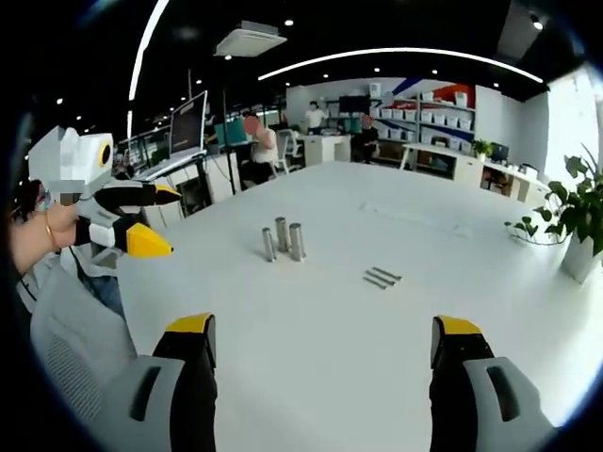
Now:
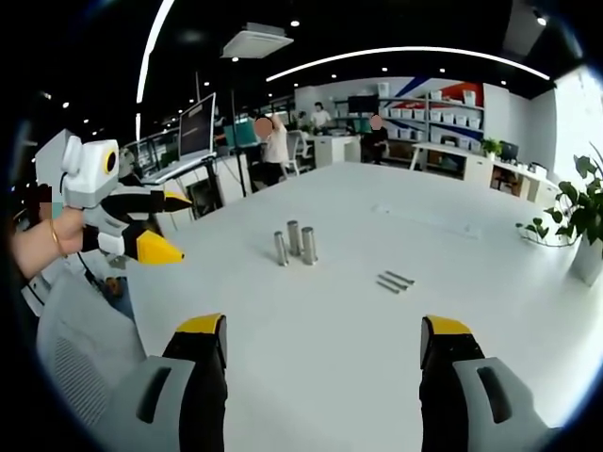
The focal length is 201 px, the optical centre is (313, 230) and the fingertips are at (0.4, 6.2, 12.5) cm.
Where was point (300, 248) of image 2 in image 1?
[287, 244]
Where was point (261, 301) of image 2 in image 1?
[250, 297]
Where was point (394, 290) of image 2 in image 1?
[381, 286]
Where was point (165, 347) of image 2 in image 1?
[155, 345]
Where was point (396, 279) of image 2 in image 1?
[383, 275]
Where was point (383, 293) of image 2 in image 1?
[371, 289]
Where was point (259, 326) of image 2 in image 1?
[249, 322]
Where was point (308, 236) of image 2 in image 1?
[296, 233]
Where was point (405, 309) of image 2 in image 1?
[393, 305]
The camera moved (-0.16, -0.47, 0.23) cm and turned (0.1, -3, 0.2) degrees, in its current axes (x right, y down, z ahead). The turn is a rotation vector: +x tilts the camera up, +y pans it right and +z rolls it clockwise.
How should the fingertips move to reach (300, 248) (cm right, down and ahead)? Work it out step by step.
Match in image 1: (287, 244)
Lens distortion: small
With the camera's turn undone = (287, 244) rotated by (-0.1, 3, -0.2) degrees = (298, 244)
Disparity in y = 244 − 248 = -4 px, too small to triangulate
Depth by eye ≈ 36.9 cm
Right of the camera = (x − centre x) × depth ÷ focal length = (300 − 313) × 36.9 ÷ 201 = -2.4 cm
Down from the camera = (y − centre y) × depth ÷ focal length = (248 − 230) × 36.9 ÷ 201 = 3.3 cm
Offset = (right, down, depth) − fingertips = (-2.4, 3.3, 36.9) − (0.4, 6.2, 12.5) = (-2.8, -2.9, 24.4) cm
If I closed now, would that point be between the fingertips? no
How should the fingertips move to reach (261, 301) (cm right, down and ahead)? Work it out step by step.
Match in image 1: (250, 297)
Lens distortion: small
With the camera's turn undone = (250, 297) rotated by (-0.1, 3, -0.2) degrees = (262, 297)
Disparity in y = 297 − 301 = -4 px, too small to triangulate
Depth by eye ≈ 27.3 cm
Right of the camera ≈ -7.6 cm
Down from the camera ≈ 10.4 cm
Offset = (right, down, depth) − fingertips = (-7.6, 10.4, 27.3) − (0.4, 6.2, 12.5) = (-8.0, 4.2, 14.8) cm
If I closed now, would that point be between the fingertips? no
